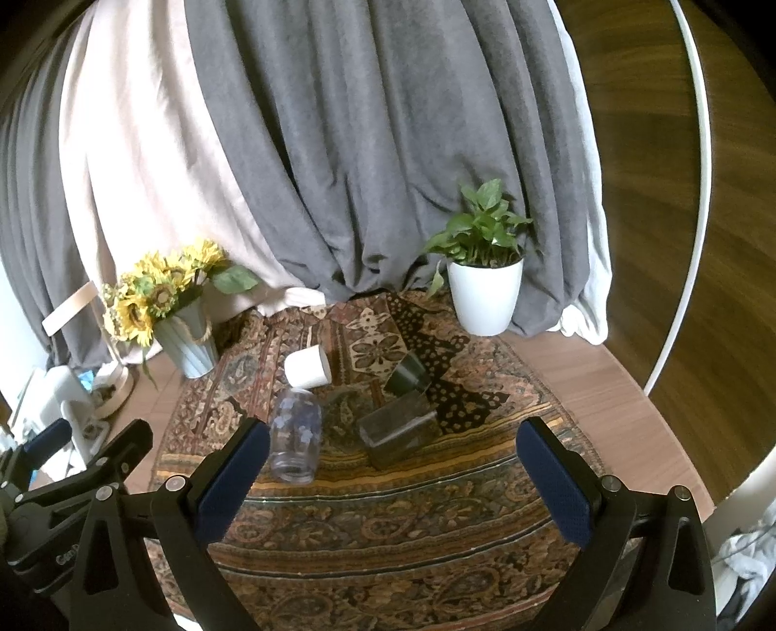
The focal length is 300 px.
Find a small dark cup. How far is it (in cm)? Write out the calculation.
Position in the image: (408, 375)
Edge pixels: (394, 395), (422, 365)
Apparent size = sqrt((422 - 394)^2 + (395 - 365)^2) = 41 px
Physical size ≈ 6.2 cm
Depth = focal length * physical size / apparent size = 300 * 6.2 / 41 = 45.4 cm
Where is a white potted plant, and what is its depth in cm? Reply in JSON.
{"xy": [485, 296], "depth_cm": 49.1}
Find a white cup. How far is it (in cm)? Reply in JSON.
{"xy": [308, 365], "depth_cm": 45.9}
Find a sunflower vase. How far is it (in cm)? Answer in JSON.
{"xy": [189, 340], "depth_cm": 49.5}
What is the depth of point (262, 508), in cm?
31.0
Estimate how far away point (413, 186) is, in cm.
55.8
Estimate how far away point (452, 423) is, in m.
0.401
